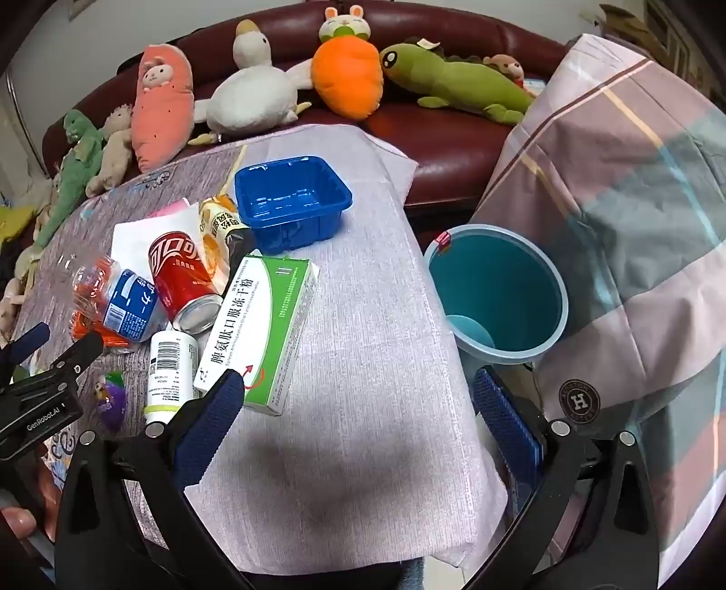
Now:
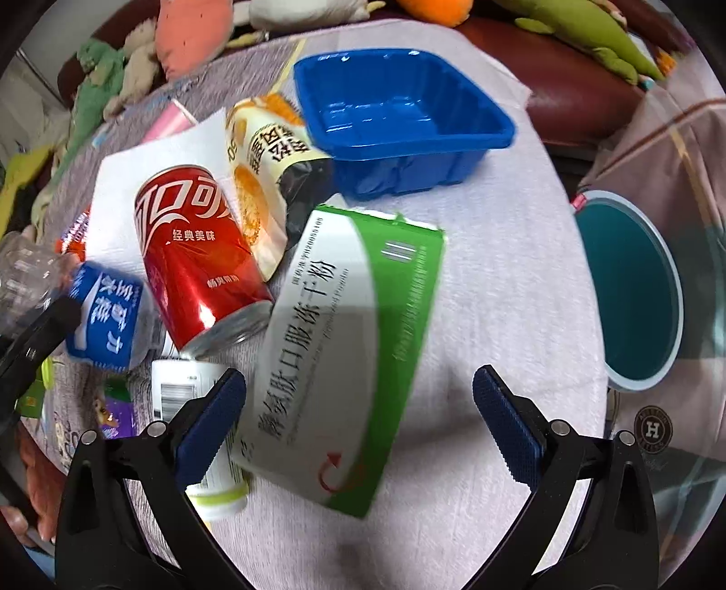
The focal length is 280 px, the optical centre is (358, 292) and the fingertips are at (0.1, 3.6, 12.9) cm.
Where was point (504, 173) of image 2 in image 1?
[360, 226]
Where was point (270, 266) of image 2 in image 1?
[221, 287]
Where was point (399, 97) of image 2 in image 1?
[301, 190]
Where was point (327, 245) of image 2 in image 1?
[249, 272]
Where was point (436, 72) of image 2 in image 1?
[319, 170]
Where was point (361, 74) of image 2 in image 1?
[275, 177]
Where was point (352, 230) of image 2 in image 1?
[261, 264]
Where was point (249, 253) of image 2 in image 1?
[211, 281]
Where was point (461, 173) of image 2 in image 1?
[328, 231]
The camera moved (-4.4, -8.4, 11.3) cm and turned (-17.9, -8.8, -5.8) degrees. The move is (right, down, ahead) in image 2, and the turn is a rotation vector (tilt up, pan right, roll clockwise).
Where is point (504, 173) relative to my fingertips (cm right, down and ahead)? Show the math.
Same point in image 1: (360, 226)
Lens distortion: too large to triangulate
Estimated depth ≈ 17.2 cm
Right of the camera ≈ 10.8 cm
Down from the camera ≈ -8.8 cm
Offset = (right, down, depth) − fingertips = (10.8, -8.8, 17.2) − (0.1, 3.6, 12.9) = (10.7, -12.4, 4.3) cm
If I closed now, would that point be between the fingertips? no
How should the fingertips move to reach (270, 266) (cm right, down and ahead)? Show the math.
Same point in image 1: (221, 287)
Lens distortion: small
Corrected for the turn = (221, 287) rotated by (17.9, 8.8, 5.8) degrees = (270, 187)
Parallax in y = 187 − 266 = -79 px
Pixels from centre = 187 − 292 = -105 px
Depth = (focal length × move down − pixels from centre × move ahead) ÷ parallax = (280 × (-8.4) − (-105) × 11.3) ÷ (-79) = (-2352 − (-1186.5)) ÷ (-79) = -1165.5 ÷ (-79) = 14.8 cm
Right of the camera ≈ -4.8 cm
Down from the camera ≈ -1.4 cm
Offset = (right, down, depth) − fingertips = (-4.8, -1.4, 14.8) − (0.1, 3.6, 12.9) = (-4.9, -5.0, 1.9) cm
If I closed now, would that point be between the fingertips? no
